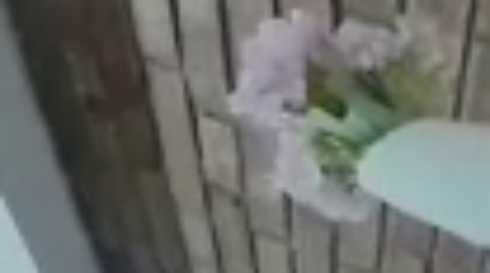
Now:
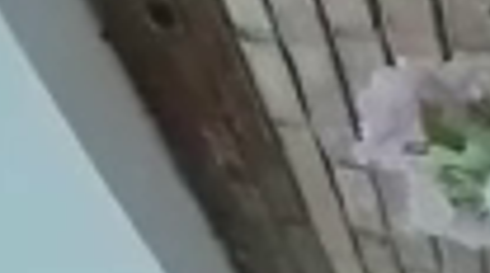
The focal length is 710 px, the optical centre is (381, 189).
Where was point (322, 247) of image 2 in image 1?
[172, 197]
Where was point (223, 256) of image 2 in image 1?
[66, 190]
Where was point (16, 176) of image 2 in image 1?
out of view
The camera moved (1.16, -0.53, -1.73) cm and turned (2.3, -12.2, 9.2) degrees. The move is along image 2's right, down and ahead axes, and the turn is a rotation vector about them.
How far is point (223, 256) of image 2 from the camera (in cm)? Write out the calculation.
Match in image 1: (66, 190)
Lens distortion: too large to triangulate
Depth ~ 100.1 cm
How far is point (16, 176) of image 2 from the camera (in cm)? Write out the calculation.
Match in image 1: out of view, so can't triangulate
Depth ~ 83.8 cm
